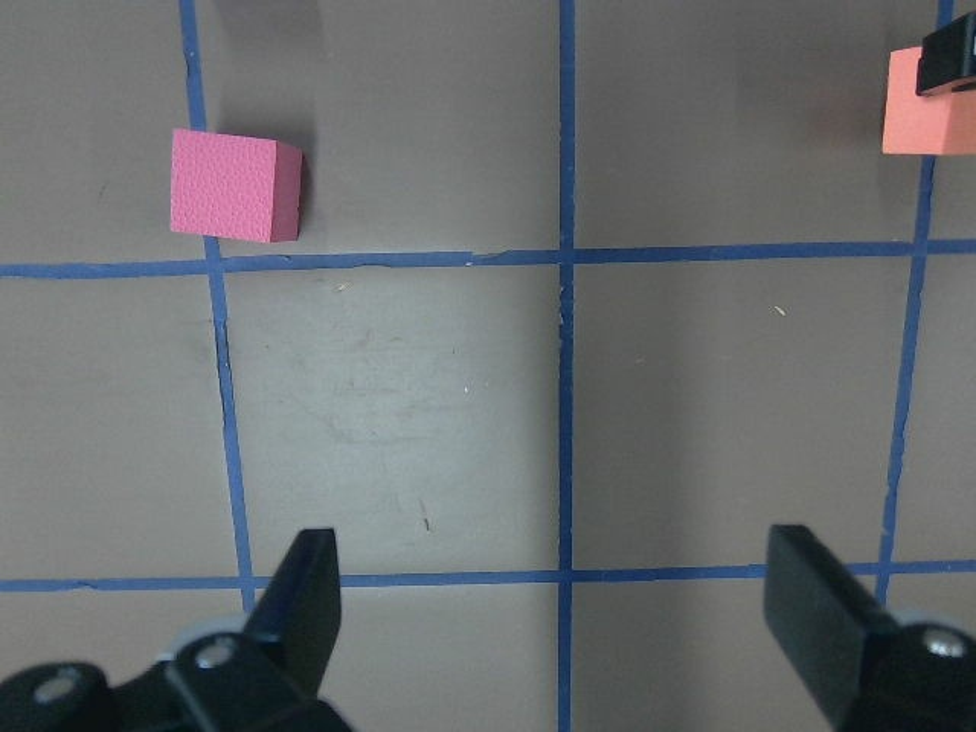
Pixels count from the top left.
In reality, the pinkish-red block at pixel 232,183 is 8 centimeters wide.
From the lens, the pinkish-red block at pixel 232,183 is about 42 centimeters away.
